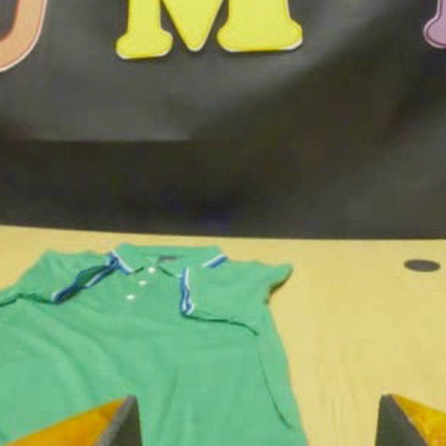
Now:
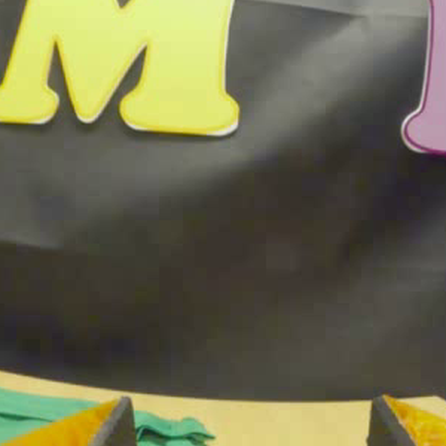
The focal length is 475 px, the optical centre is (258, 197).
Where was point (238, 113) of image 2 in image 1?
[302, 32]
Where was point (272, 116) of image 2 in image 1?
[327, 31]
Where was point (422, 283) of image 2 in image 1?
out of view
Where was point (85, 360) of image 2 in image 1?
[210, 215]
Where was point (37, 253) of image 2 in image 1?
[176, 145]
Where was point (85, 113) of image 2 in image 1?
[193, 45]
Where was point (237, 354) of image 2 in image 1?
[321, 203]
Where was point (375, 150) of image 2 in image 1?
[407, 44]
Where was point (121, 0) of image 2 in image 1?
out of view
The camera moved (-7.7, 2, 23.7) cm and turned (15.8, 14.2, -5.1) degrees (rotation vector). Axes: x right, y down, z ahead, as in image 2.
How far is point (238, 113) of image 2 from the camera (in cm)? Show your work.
Same point in image 1: (302, 32)
Lens distortion: too large to triangulate
Depth by eye ≈ 56.2 cm
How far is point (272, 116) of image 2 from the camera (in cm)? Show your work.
Same point in image 1: (327, 31)
Lens distortion: too large to triangulate
Depth by eye ≈ 56.2 cm
